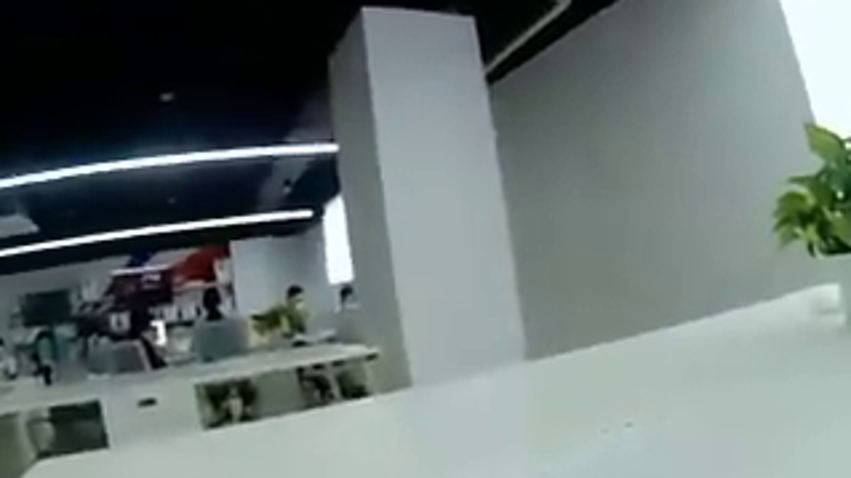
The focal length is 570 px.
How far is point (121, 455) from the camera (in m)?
0.728
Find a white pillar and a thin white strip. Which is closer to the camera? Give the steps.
White pillar: at (409, 100), depth ≈ 291.2 cm
Thin white strip: at (286, 214), depth ≈ 524.5 cm
Compare the depths: 291.2 < 524.5
Closer: white pillar
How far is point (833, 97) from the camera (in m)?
1.984
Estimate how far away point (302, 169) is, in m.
5.199
